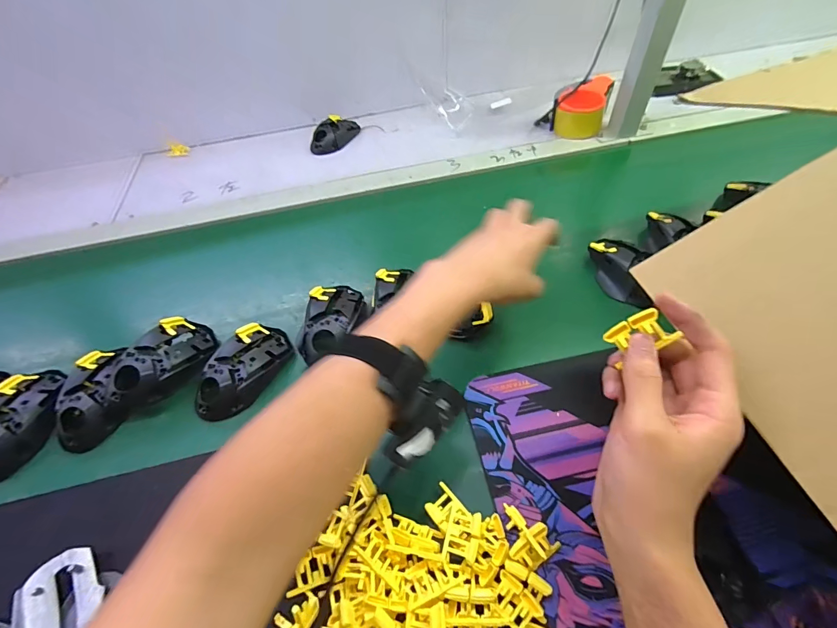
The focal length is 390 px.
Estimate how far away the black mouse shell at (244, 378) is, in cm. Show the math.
Endpoints: (277, 328), (199, 417)
Real span ~ 12.9 cm
Apparent span = sqrt((277 - 199)**2 + (417 - 328)**2) = 118 px
Distance from the camera = focal length * real span / apparent span = 390 * 12.9 / 118 = 42.6 cm
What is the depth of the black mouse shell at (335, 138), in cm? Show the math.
Endpoints: (312, 154), (350, 119)
Real span ~ 10.0 cm
Apparent span = sqrt((350 - 312)**2 + (154 - 119)**2) = 52 px
Distance from the camera = focal length * real span / apparent span = 390 * 10.0 / 52 = 75.0 cm
